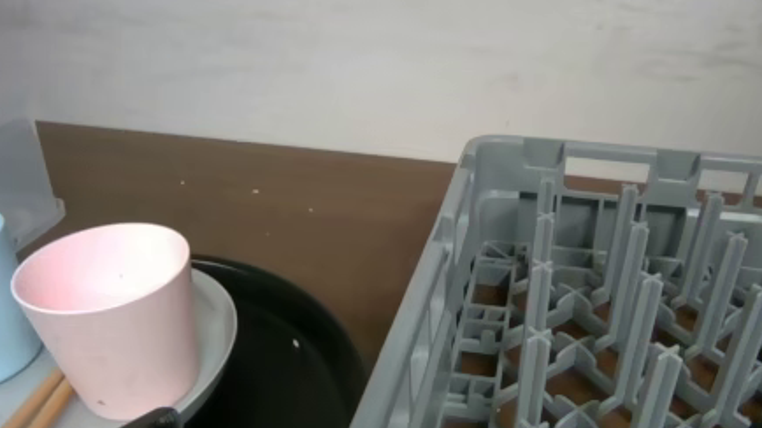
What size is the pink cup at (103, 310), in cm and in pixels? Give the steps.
Physical span ≈ 10.0 cm
Endpoints: (97, 229), (113, 418)
Apparent span = √((113 - 97)² + (418 - 229)²) = 190 px
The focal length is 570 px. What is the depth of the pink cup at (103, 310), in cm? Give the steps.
Depth = focal length × physical span / apparent span = 570 × 10.0 / 190 = 30.0 cm
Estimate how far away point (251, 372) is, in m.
0.345
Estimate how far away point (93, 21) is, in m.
0.664
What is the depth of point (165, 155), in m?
0.657
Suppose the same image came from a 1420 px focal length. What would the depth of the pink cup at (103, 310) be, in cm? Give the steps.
Depth = focal length × physical span / apparent span = 1420 × 10.0 / 190 = 74.7 cm
